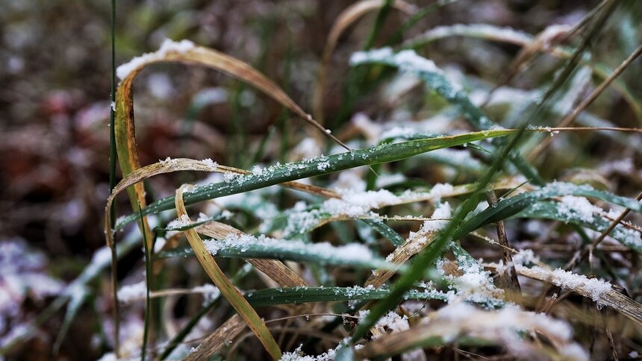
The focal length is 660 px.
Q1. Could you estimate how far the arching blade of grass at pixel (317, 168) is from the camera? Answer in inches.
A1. 8.2in

